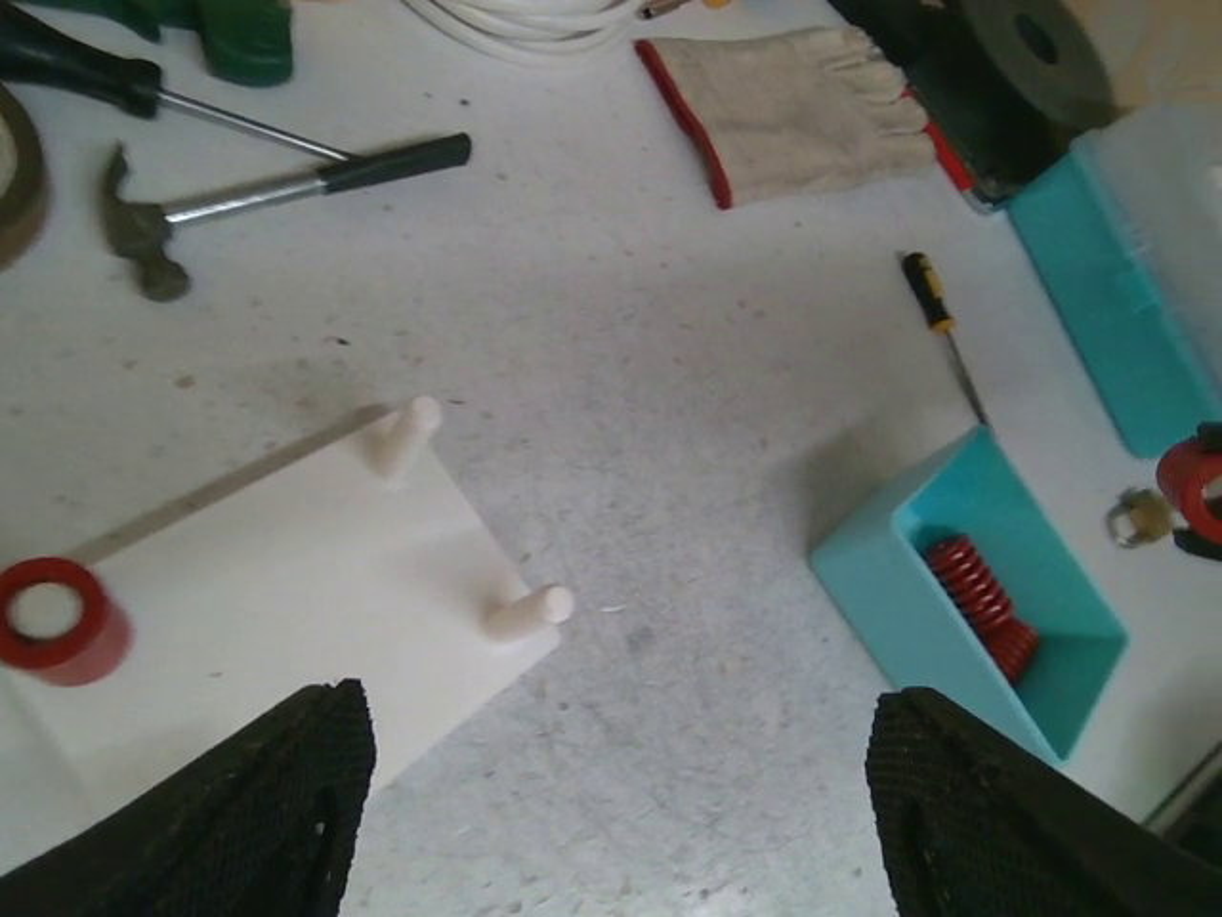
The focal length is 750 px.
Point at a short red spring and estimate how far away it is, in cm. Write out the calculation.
Position in the image: (1012, 640)
Edges: (942, 542), (1028, 665)
Span in the image = √((1028 - 942)² + (665 - 542)²) = 150 px
Actual span ≈ 8.3 cm
Depth = focal length · actual span / span in the image = 750 · 8.3 / 150 = 41.5 cm
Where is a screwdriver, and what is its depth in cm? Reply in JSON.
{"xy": [41, 56], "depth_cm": 28.9}
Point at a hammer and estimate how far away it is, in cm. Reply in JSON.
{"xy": [138, 230], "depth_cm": 28.8}
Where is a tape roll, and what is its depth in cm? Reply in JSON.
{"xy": [79, 658], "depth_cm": 20.0}
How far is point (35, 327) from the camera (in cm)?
27.3
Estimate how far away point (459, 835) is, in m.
0.282
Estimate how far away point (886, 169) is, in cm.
54.6
